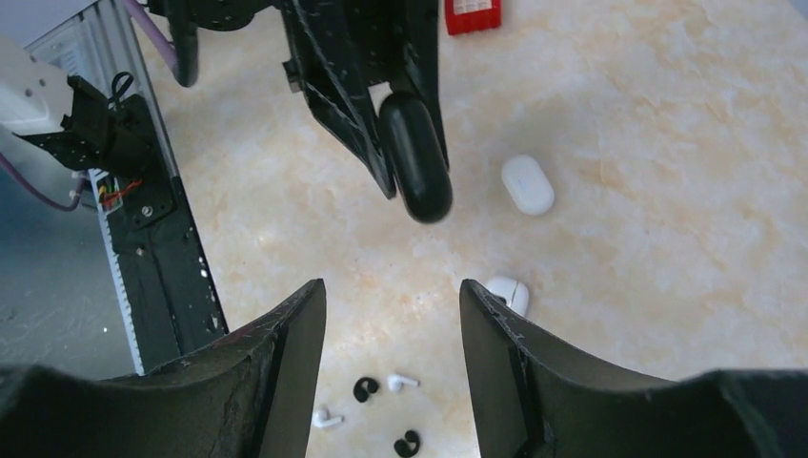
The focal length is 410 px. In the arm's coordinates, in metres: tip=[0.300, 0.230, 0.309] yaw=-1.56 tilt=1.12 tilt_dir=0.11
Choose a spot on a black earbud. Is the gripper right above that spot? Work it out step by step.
Black earbud: at (366, 386)
Spot straight below the gripper: (455, 317)
Offset right in the image: about -0.097 m
Offset up in the image: about -0.072 m
Image right, in the arm's axes = (cos(yaw), sin(yaw)) = (cos(-1.56), sin(-1.56)) = (0.011, -1.000)
Image up, in the arm's axes = (-sin(yaw), cos(yaw)) = (1.000, 0.011)
Move = offset right * image right + offset up * image up = -0.097 * (0.011, -1.000) + (-0.072) * (1.000, 0.011) = (-0.073, 0.096) m
Goal = tip + move = (0.300, 0.230) + (-0.073, 0.096) = (0.227, 0.326) m
Length of the move = sqrt((-0.073)^2 + 0.096^2) = 0.121 m
Lined up (within 0.02 m)? 0.121 >= 0.02, so no
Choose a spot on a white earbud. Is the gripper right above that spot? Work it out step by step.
White earbud: at (396, 381)
Spot straight below the gripper: (455, 317)
Offset right in the image: about -0.062 m
Offset up in the image: about -0.064 m
Image right, in the arm's axes = (cos(yaw), sin(yaw)) = (cos(-1.56), sin(-1.56)) = (0.011, -1.000)
Image up, in the arm's axes = (-sin(yaw), cos(yaw)) = (1.000, 0.011)
Move = offset right * image right + offset up * image up = -0.062 * (0.011, -1.000) + (-0.064) * (1.000, 0.011) = (-0.065, 0.061) m
Goal = tip + move = (0.300, 0.230) + (-0.065, 0.061) = (0.235, 0.291) m
Length of the move = sqrt((-0.065)^2 + 0.061^2) = 0.089 m
Lined up (within 0.02 m)? 0.089 >= 0.02, so no
